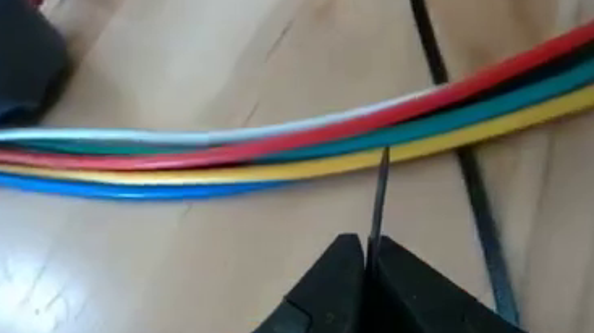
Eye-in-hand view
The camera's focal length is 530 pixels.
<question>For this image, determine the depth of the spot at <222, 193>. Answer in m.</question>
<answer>About 0.167m.</answer>
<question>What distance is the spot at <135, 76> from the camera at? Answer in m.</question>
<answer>Maybe 0.214m.</answer>
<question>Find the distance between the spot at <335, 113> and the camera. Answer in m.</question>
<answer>Approximately 0.164m.</answer>
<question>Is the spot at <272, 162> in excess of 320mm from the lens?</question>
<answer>no</answer>
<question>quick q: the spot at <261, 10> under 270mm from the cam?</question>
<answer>yes</answer>
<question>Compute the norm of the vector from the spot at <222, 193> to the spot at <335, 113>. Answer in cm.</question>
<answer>4.4cm or so.</answer>
